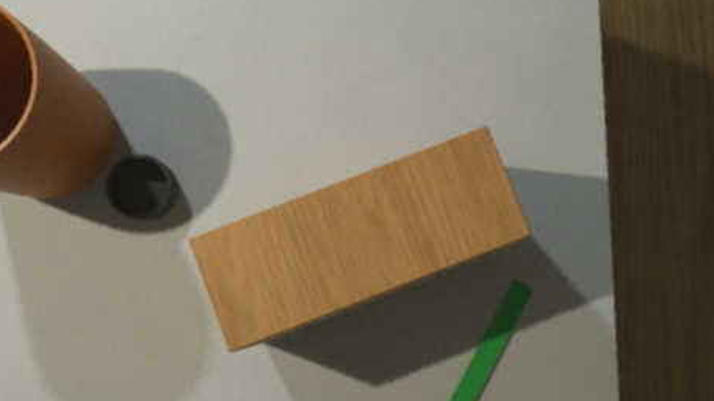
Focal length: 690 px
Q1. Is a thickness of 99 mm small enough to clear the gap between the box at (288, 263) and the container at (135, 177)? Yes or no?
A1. No.

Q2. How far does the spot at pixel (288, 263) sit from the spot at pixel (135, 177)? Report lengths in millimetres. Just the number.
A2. 195

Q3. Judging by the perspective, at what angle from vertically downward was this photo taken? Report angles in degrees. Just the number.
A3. 9

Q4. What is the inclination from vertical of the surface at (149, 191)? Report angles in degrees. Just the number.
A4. 90

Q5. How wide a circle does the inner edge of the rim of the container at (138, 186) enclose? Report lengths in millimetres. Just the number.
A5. 45

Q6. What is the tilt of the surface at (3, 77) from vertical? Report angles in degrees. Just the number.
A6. 5

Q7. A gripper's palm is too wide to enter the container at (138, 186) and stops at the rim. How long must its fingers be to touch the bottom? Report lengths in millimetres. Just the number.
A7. 16

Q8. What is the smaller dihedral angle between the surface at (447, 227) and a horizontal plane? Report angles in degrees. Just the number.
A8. 0

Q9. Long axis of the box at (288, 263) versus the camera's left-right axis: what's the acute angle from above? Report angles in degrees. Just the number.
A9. 21

